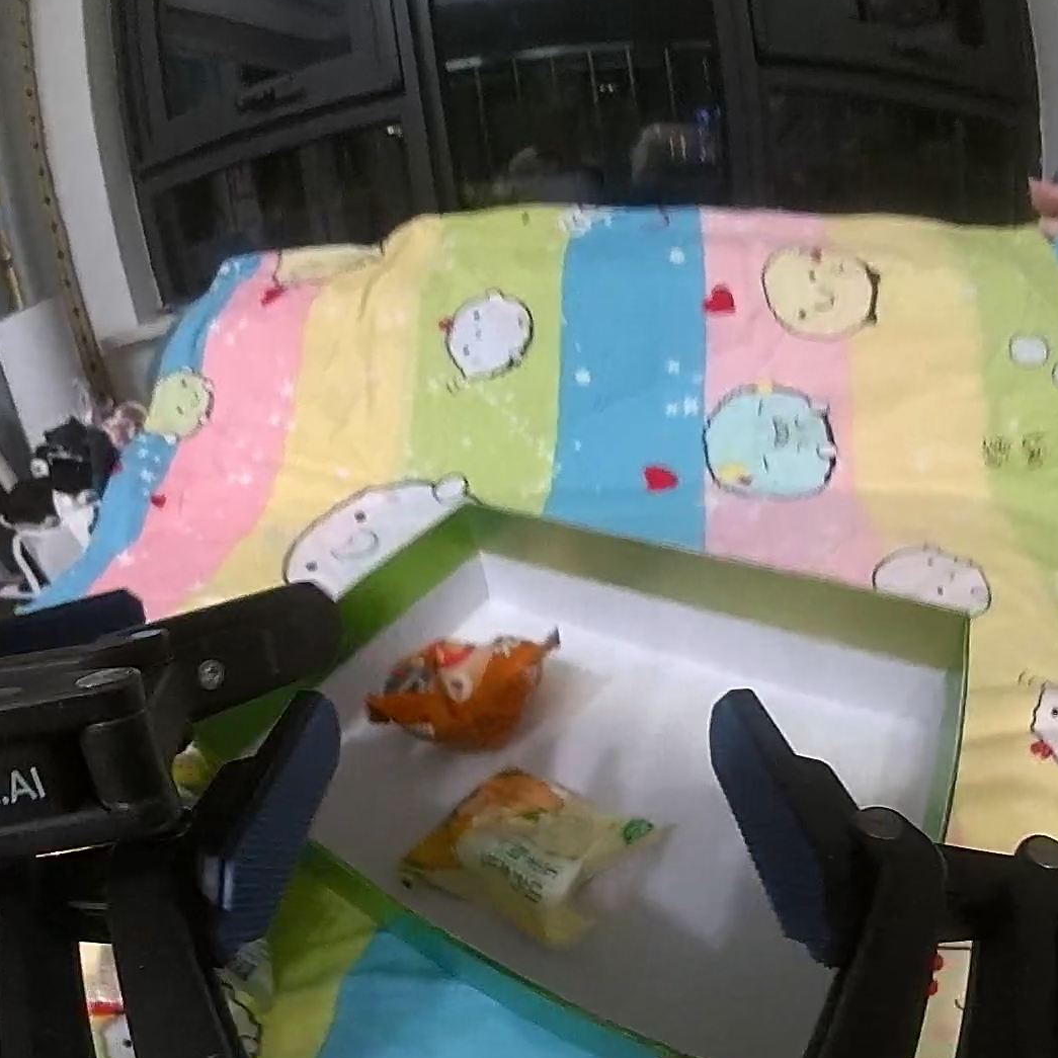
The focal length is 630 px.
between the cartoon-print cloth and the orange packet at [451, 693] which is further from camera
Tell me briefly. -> The cartoon-print cloth is the farther one.
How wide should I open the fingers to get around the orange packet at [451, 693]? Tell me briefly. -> Approximately 4.8 centimeters.
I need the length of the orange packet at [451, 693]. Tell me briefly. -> I'd say 7.3 centimeters.
